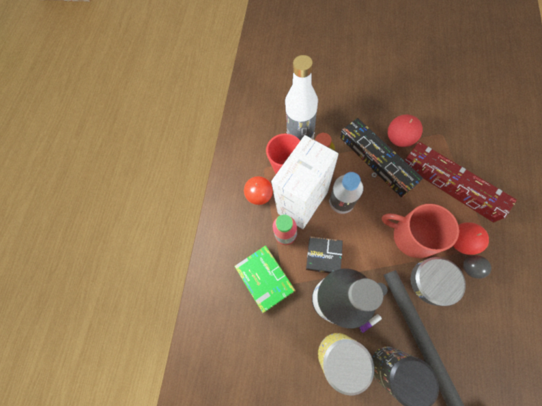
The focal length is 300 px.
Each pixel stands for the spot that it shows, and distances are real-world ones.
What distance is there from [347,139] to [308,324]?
1.290 ft

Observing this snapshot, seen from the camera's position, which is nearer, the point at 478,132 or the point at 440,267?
the point at 440,267

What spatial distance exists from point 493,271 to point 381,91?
1.486 feet

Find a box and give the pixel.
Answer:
(460, 183)

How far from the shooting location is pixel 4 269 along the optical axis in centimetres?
162.0

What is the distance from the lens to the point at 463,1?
2.580 feet

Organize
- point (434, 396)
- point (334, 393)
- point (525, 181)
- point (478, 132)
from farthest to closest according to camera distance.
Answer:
point (478, 132), point (525, 181), point (334, 393), point (434, 396)

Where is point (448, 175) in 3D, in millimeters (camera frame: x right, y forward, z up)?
(353, 595, 56)

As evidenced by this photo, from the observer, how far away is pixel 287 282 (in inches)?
22.43

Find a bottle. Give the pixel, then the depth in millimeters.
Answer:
(346, 192), 540 millimeters

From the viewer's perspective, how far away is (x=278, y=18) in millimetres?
817

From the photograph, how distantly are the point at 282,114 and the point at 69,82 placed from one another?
1984 millimetres

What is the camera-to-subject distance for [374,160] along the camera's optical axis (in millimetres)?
621

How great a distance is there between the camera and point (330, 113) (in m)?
0.71

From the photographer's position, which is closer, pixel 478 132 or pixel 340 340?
pixel 340 340

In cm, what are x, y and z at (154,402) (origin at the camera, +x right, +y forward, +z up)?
(-52.7, 135.8, -90.7)

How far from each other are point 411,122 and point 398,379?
1.534ft

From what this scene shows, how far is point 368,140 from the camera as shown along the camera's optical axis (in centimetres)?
63.5

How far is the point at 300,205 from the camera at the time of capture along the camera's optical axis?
1.604ft

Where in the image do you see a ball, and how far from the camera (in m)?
(477, 267), 0.534 m
